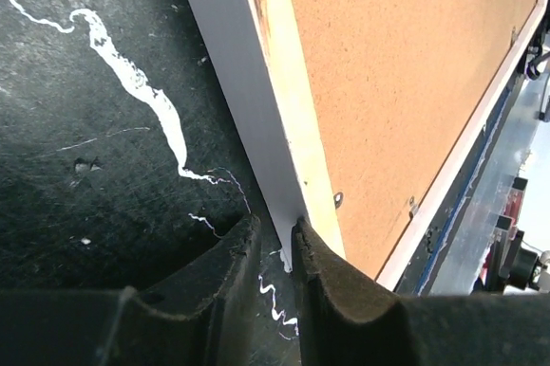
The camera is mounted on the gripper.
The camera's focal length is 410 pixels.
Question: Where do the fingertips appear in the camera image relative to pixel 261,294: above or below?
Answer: Above

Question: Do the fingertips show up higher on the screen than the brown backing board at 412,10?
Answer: No

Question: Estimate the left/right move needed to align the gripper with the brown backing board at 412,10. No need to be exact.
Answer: Right by 7 cm

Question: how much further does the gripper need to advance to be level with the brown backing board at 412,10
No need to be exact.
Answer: 10 cm

